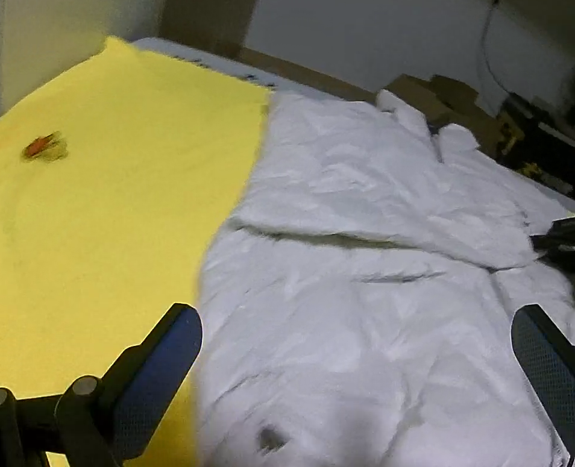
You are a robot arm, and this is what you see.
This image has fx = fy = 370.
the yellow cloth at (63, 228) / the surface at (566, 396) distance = 362 mm.
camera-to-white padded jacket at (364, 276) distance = 334 mm.
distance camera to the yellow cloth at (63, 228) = 298 mm.
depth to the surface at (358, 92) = 1844 mm.
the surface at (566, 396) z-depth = 65 mm.
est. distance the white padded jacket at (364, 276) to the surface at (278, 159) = 170 mm.
